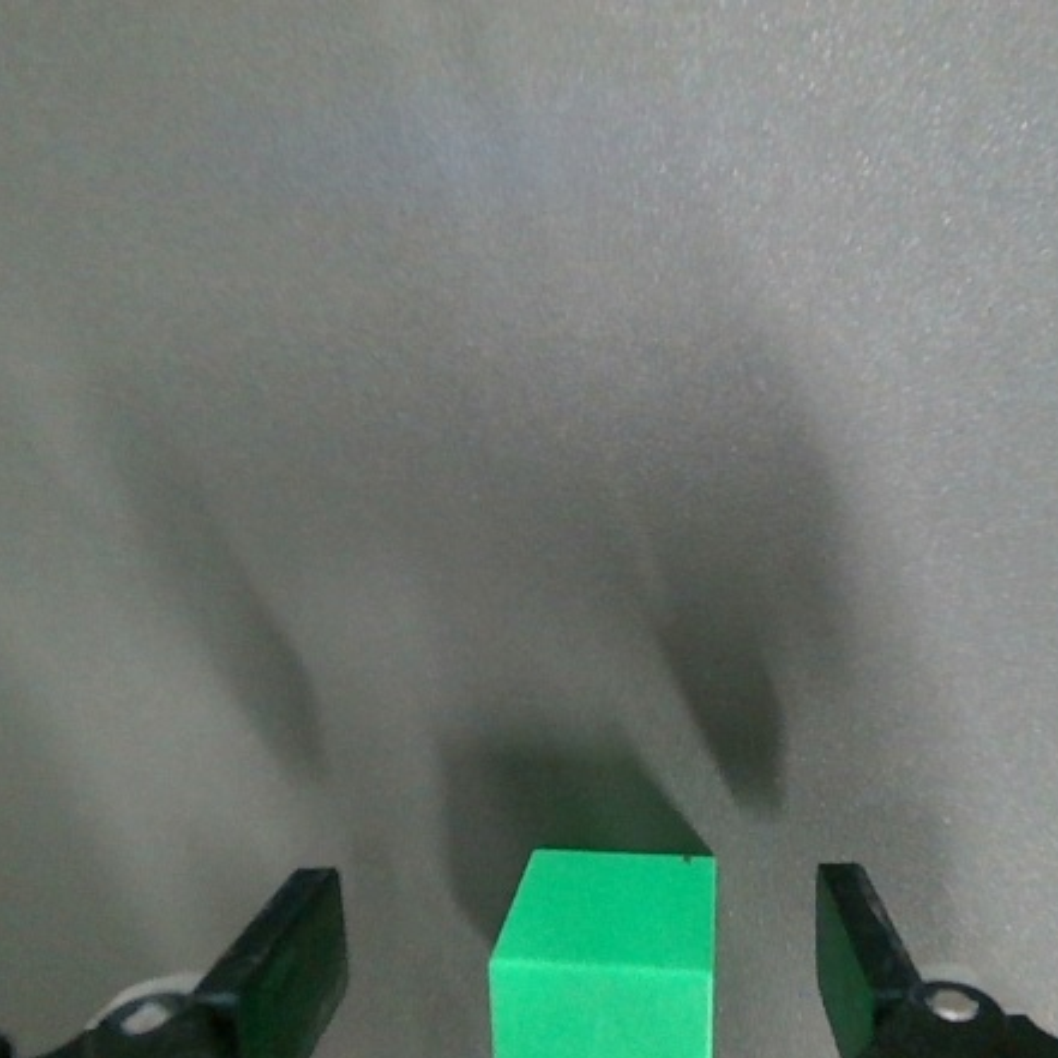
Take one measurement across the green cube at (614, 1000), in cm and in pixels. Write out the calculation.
True span ≈ 3.4 cm
Endpoints: (490, 1000), (713, 1000)
Span in pixels = 713 - 490 = 223 px
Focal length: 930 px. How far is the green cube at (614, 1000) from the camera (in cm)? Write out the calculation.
Depth = focal length · true span / span in pixels = 930 · 3.4 / 223 = 14.2 cm
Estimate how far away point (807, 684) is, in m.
0.162
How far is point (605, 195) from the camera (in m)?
0.146
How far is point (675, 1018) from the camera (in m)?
0.141
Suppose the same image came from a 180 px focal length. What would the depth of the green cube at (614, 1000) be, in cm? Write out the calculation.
Depth = focal length · true span / span in pixels = 180 · 3.4 / 223 = 2.7 cm
